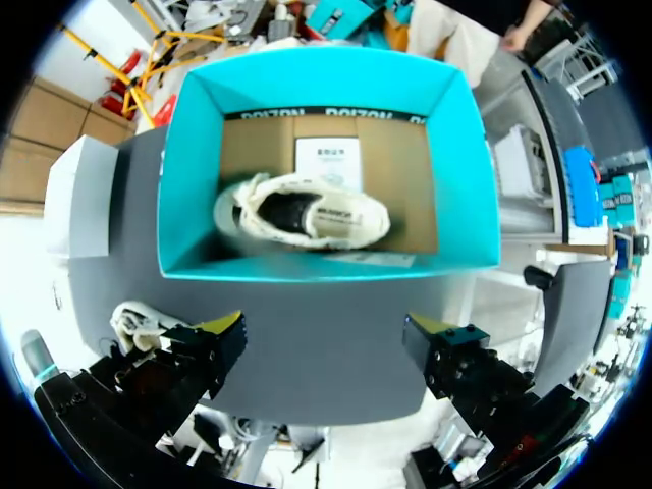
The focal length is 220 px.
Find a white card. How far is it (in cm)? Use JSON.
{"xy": [331, 158], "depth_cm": 34.6}
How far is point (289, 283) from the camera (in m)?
0.347
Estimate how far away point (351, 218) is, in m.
0.314
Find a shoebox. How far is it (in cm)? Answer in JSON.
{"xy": [238, 124], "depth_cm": 33.7}
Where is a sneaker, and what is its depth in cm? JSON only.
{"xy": [295, 209], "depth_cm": 26.9}
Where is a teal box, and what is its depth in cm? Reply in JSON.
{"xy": [252, 82], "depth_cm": 24.5}
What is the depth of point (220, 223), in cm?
29.1
